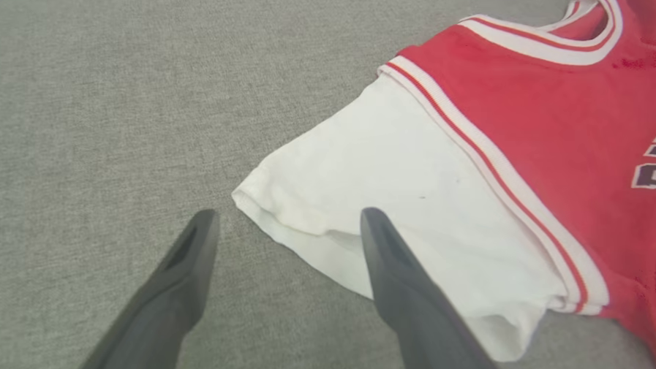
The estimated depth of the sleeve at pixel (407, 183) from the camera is 178 millimeters.
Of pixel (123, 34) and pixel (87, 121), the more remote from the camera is pixel (123, 34).
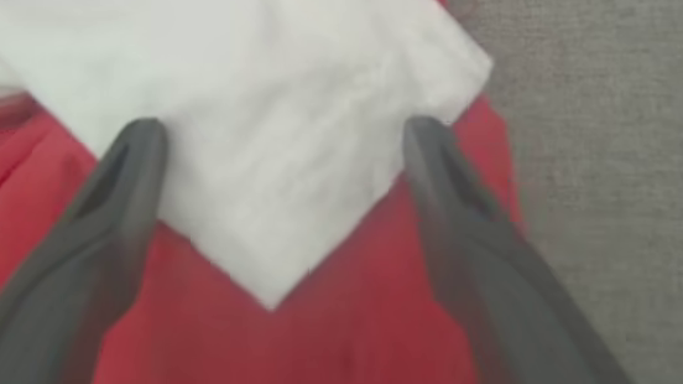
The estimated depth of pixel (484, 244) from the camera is 80 millimeters.
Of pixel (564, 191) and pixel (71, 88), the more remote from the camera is pixel (564, 191).
